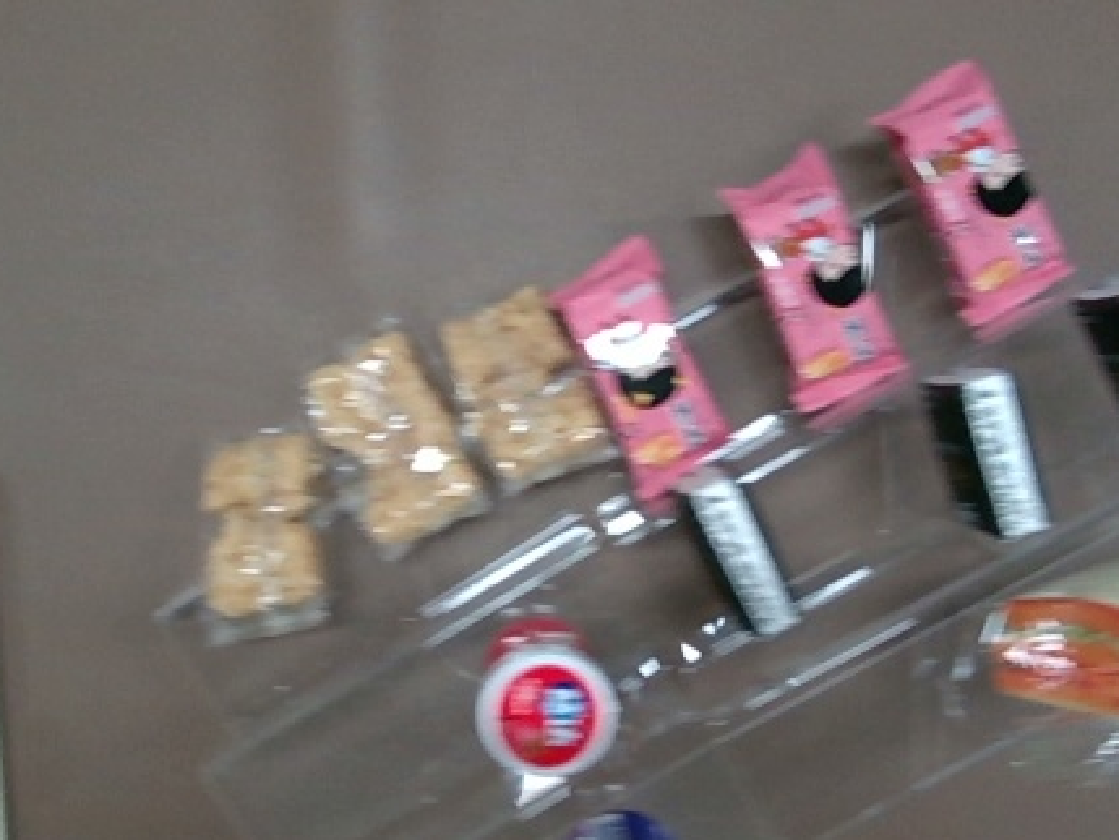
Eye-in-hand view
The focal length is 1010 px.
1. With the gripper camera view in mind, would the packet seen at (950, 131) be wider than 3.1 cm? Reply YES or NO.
YES.
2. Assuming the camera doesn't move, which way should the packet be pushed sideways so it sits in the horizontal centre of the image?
Left.
